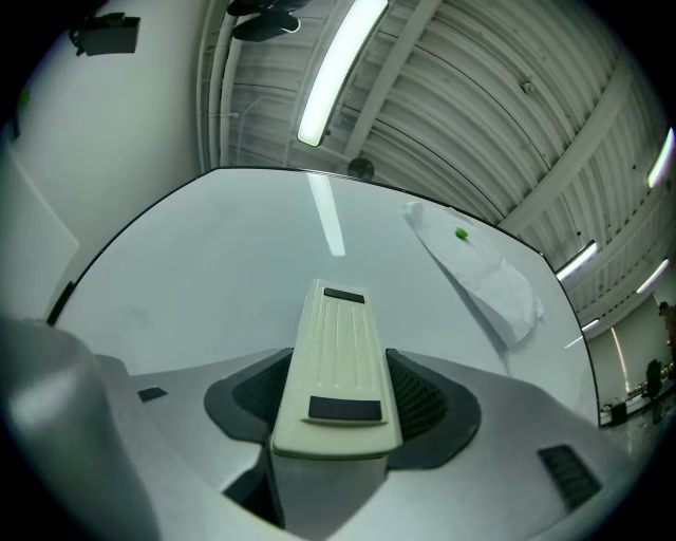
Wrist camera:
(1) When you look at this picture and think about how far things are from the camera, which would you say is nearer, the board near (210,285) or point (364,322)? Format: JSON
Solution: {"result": "point (364,322)"}
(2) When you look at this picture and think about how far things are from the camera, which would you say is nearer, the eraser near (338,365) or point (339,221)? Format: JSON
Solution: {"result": "eraser near (338,365)"}
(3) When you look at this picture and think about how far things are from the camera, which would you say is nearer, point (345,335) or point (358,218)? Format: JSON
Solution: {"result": "point (345,335)"}
